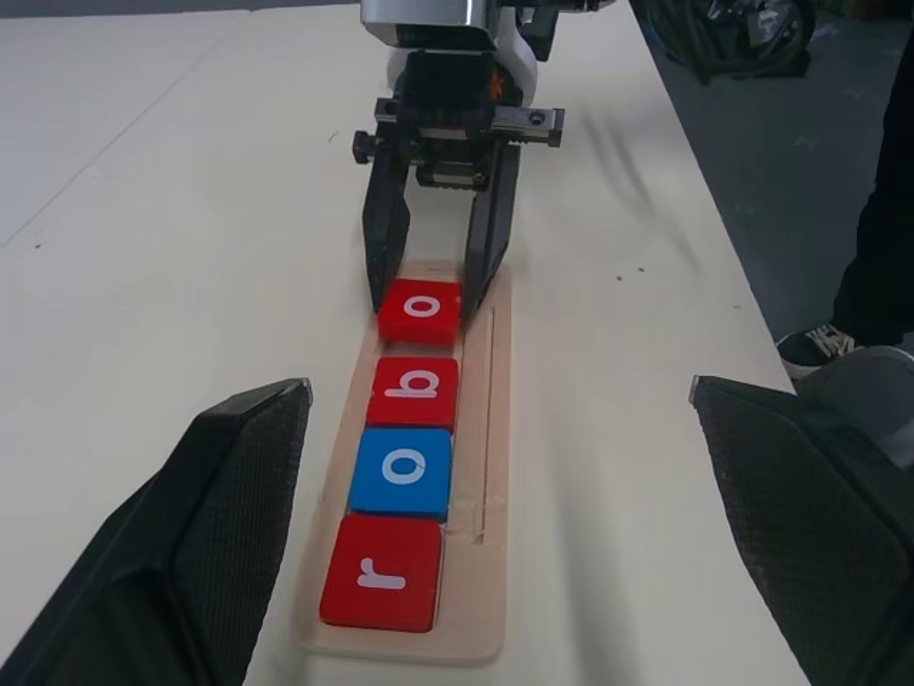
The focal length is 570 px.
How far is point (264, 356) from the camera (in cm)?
23.5
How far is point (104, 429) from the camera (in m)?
0.21
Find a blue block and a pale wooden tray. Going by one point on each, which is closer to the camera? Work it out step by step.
Blue block: at (402, 478), depth ≈ 18.0 cm
Pale wooden tray: at (467, 635), depth ≈ 15.2 cm
Comparison: 15.2 < 18.0
Answer: pale wooden tray
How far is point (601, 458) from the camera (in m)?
0.19
